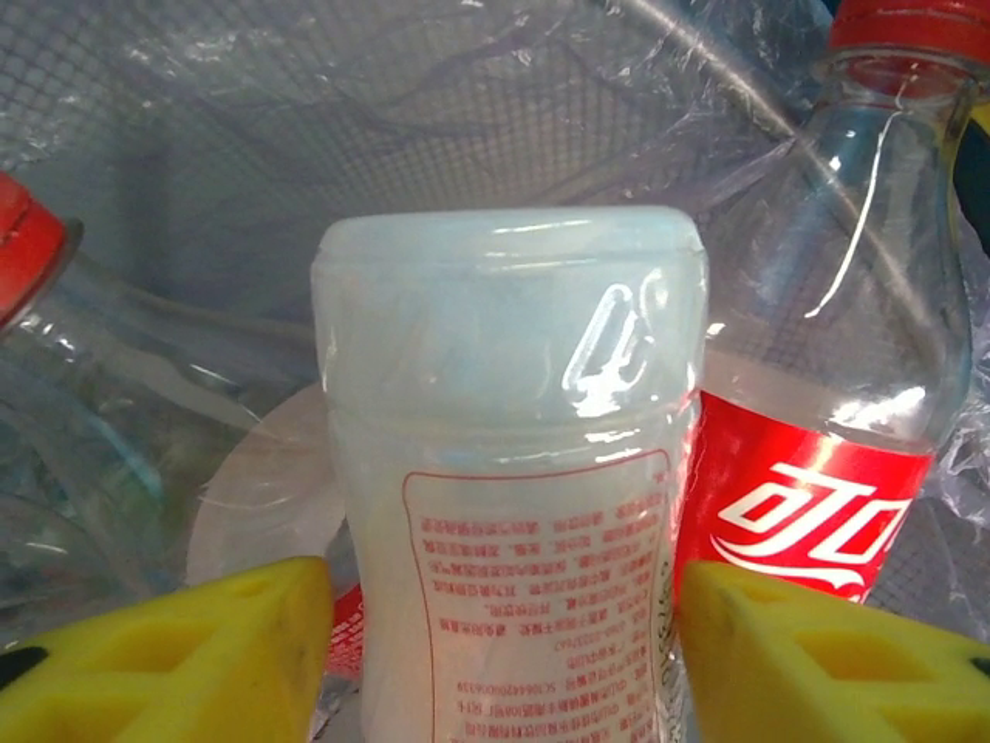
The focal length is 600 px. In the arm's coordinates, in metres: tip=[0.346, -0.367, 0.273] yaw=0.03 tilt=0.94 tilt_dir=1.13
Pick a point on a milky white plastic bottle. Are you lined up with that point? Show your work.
Milky white plastic bottle: at (509, 465)
Where the gripper would land if lowered vertically: (503, 591)
Error right in the image ~ -0.014 m
Error up in the image ~ 0.014 m
Image right, in the arm's axes = (cos(yaw), sin(yaw)) = (cos(0.03), sin(0.03)) = (1.000, 0.030)
Image up, in the arm's axes = (-sin(yaw), cos(yaw)) = (-0.030, 1.000)
Move = error right * image right + error up * image up = -0.014 * (1.000, 0.030) + 0.014 * (-0.030, 1.000) = (-0.014, 0.014) m
New position = tip + move = (0.346, -0.367) + (-0.014, 0.014) = (0.332, -0.353) m
Distance to move = sqrt((-0.014)**2 + 0.014**2) = 0.01980 m
Lined up (within 0.02 m)? 0.01980 < 0.02, so yes
